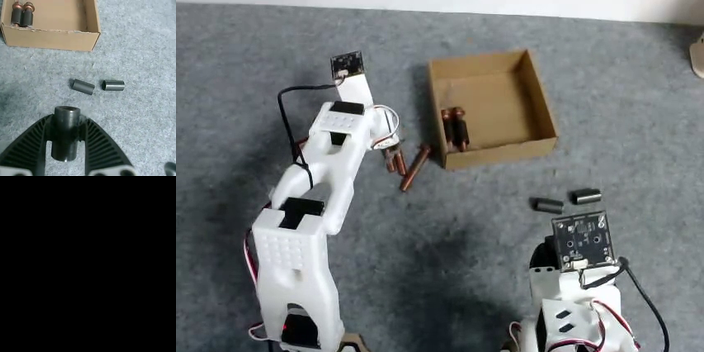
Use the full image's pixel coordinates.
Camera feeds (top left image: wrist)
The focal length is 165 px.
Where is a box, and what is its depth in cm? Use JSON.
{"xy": [50, 35], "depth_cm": 26.0}
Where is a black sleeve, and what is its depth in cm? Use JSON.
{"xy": [67, 137], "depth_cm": 10.7}
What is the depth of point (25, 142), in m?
0.088
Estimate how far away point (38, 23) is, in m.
0.314
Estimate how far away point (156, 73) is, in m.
0.327
